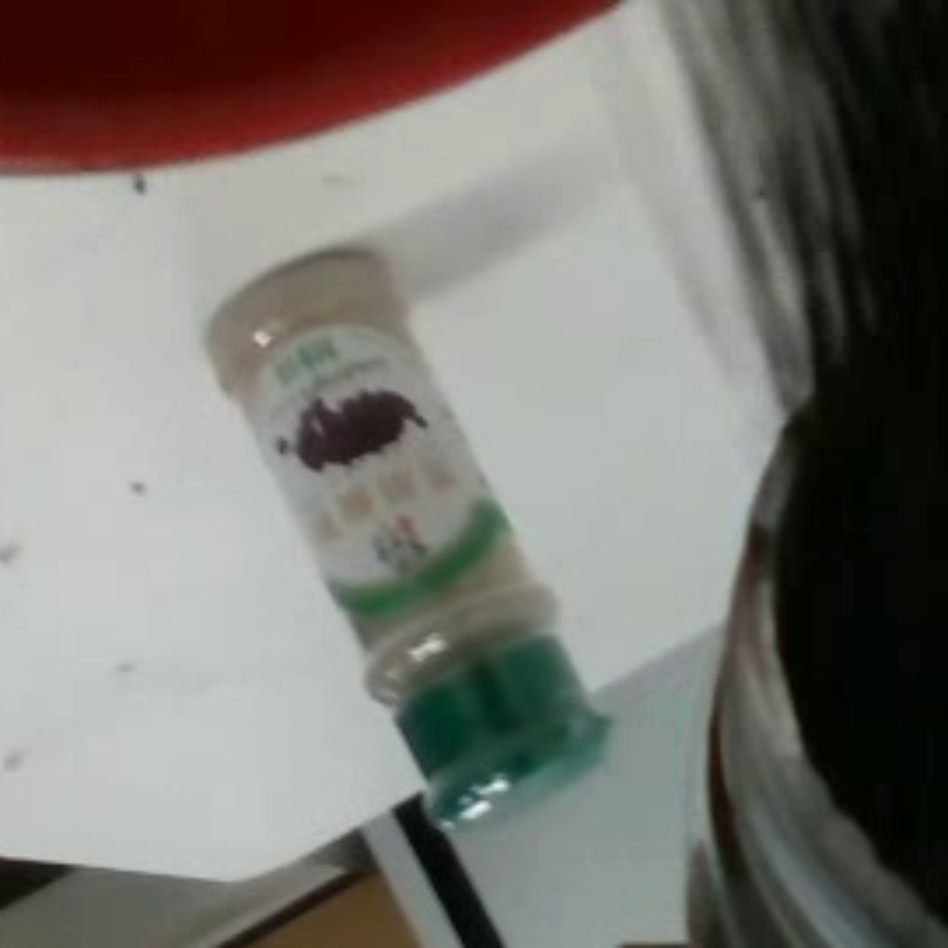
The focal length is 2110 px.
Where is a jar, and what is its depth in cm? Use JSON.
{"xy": [453, 617], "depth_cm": 37.1}
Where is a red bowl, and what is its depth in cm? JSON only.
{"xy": [26, 57], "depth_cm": 19.8}
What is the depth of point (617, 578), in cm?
68.7
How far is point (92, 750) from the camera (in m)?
0.584
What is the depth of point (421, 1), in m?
0.221
